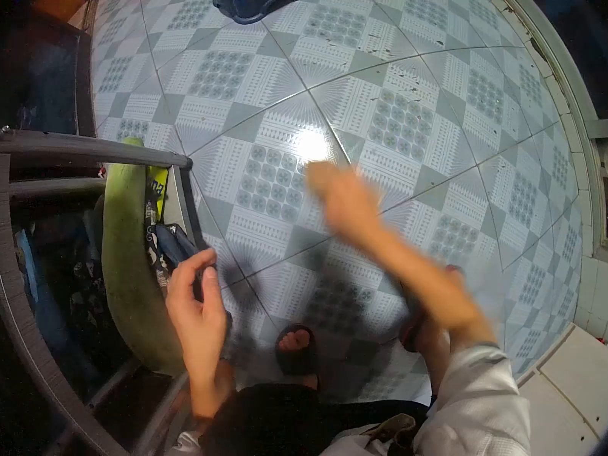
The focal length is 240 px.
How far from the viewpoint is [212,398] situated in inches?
9.52

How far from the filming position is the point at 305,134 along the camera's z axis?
457 millimetres

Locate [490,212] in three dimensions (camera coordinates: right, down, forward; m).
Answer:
(0.479, -0.043, 0.460)

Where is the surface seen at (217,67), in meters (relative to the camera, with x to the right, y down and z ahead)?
(-0.210, -0.389, 0.440)

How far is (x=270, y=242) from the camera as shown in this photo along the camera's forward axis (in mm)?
493

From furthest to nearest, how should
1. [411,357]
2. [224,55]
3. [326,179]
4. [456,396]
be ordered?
[411,357], [224,55], [326,179], [456,396]

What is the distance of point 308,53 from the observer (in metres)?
0.427

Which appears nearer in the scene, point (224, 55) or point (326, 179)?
point (326, 179)

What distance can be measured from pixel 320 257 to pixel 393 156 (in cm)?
26.6

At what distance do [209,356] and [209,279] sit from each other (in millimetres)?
90

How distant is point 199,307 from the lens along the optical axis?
22.5 centimetres

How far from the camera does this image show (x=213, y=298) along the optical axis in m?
0.237

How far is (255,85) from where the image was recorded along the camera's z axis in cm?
44.4

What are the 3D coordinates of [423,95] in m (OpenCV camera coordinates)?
(0.274, -0.310, 0.427)

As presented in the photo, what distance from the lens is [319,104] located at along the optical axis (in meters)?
0.445

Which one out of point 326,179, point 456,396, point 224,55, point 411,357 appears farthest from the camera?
point 411,357

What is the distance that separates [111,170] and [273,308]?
45.2cm

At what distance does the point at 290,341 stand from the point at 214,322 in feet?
1.069

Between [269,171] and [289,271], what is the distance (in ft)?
0.706

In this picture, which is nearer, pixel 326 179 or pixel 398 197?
pixel 326 179

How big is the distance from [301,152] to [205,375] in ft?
1.394

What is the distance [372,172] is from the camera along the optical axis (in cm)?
45.9

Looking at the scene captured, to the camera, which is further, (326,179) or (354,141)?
(354,141)
